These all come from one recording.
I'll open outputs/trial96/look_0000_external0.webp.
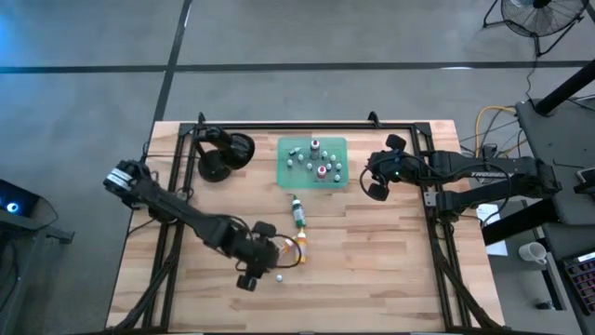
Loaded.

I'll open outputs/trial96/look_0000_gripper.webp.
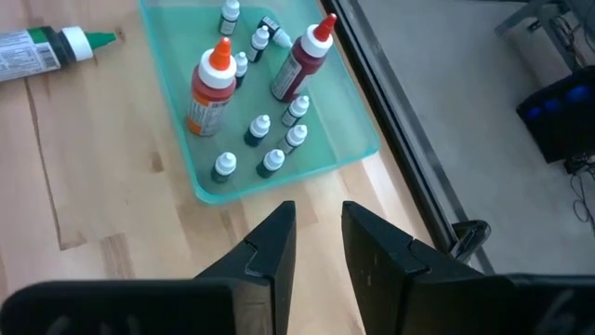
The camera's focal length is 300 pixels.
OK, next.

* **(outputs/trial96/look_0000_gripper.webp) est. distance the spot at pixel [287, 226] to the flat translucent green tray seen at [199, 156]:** 23.5 cm
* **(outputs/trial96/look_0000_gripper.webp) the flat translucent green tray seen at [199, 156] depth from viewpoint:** 29.8 cm
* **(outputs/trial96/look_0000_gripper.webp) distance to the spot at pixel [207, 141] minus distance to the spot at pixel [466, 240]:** -5.6 cm
